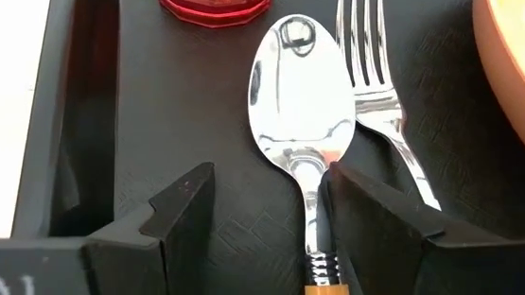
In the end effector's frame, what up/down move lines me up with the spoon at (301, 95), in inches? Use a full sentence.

The gripper's vertical error to the spoon at (301, 95), expressed in its own frame, is 1.1 inches up.

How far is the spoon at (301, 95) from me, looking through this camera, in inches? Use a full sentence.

As far as I can tell, the spoon at (301, 95) is 4.6 inches from the camera.

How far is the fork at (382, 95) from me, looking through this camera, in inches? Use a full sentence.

As far as I can tell, the fork at (382, 95) is 5.2 inches from the camera.

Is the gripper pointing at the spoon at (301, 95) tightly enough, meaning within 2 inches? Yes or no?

Yes.

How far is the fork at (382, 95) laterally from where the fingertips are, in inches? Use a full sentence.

Lining my fingers up with the fork at (382, 95) takes a sideways move of 2.0 inches to the right.

